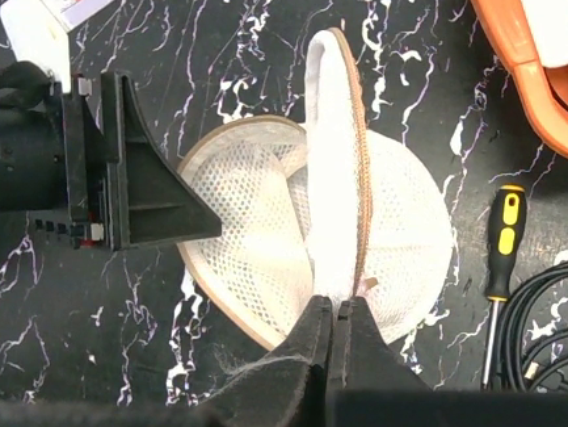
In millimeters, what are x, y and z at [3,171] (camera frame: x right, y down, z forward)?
(-141, -21, 313)

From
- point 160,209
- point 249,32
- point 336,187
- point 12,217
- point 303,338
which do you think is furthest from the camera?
point 12,217

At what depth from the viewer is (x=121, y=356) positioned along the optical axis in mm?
478

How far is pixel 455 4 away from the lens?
1.466ft

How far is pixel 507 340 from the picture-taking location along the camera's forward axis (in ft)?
1.290

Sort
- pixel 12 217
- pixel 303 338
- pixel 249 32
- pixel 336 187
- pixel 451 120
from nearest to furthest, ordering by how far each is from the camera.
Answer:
pixel 303 338 < pixel 336 187 < pixel 451 120 < pixel 249 32 < pixel 12 217

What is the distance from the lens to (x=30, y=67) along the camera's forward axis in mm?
328

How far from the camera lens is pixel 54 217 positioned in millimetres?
351

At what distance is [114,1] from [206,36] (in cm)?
9.1

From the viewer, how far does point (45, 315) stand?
0.500 meters

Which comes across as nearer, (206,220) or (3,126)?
(3,126)

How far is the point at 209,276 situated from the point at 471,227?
7.78 inches

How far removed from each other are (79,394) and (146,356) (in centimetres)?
6.5

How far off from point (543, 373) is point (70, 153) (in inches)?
13.27

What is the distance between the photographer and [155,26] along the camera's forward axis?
0.510 metres

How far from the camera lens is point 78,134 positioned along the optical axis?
32.3 centimetres

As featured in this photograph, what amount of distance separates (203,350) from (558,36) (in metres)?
0.349

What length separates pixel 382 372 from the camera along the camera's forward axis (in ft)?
0.290

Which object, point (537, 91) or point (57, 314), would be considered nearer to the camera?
point (537, 91)

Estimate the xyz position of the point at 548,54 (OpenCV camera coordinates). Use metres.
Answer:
(0.176, -0.106, 0.360)

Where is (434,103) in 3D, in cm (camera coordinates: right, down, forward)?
(12.0, -8.7, 44.1)

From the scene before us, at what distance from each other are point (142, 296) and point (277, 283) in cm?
12.9

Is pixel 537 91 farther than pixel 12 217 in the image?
No
